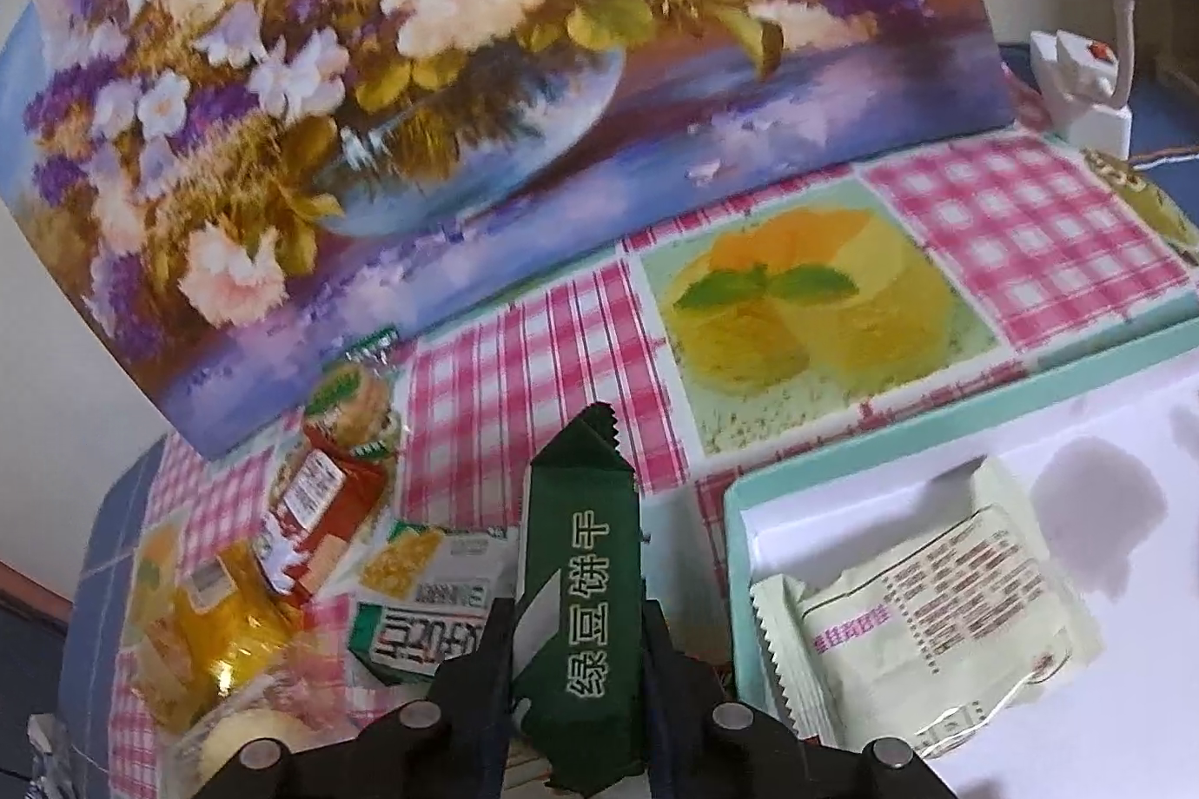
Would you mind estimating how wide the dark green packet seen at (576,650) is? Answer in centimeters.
2.4 cm
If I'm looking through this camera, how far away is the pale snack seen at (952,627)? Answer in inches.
3.7 in
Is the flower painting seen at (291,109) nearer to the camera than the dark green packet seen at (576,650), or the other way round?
the dark green packet
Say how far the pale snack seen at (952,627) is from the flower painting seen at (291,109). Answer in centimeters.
32.5 cm
